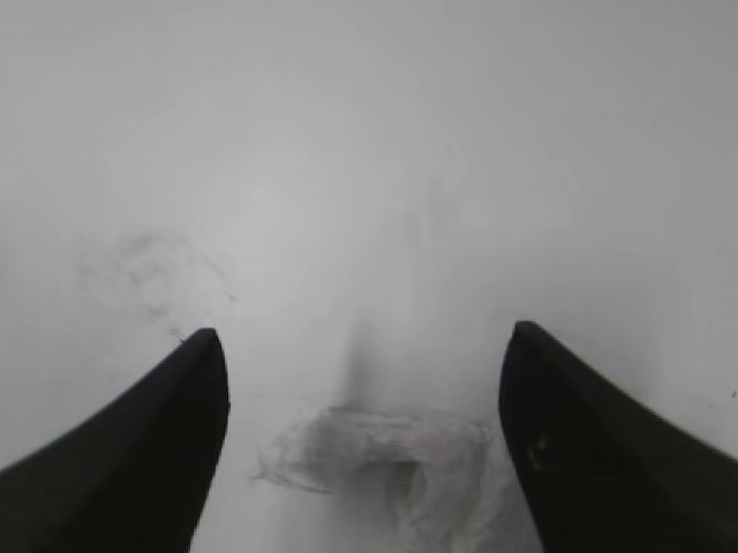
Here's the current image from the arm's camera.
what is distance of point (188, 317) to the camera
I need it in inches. About 8.3 in.
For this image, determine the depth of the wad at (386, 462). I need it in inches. About 8.0 in.
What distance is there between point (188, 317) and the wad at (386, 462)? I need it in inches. About 3.5 in.
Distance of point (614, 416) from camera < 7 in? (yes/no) Yes.
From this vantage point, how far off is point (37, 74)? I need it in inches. About 9.0 in.
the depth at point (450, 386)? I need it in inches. About 8.1 in.
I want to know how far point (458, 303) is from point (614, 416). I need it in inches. About 5.0 in.
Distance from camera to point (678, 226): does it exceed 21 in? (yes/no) No.
